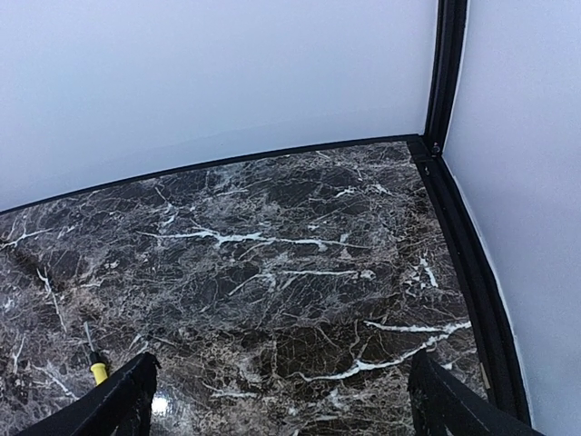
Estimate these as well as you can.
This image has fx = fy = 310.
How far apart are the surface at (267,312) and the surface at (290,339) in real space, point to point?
Around 0.040 metres
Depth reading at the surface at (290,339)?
Around 0.307 metres
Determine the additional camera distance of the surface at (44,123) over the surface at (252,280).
Around 0.073 metres
